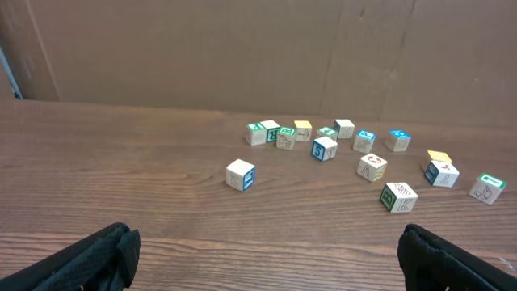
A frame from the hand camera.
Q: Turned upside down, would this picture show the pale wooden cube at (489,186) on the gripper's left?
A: Yes.
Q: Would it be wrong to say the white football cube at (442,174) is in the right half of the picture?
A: No.
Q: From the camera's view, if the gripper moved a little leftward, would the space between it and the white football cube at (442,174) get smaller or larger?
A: Larger.
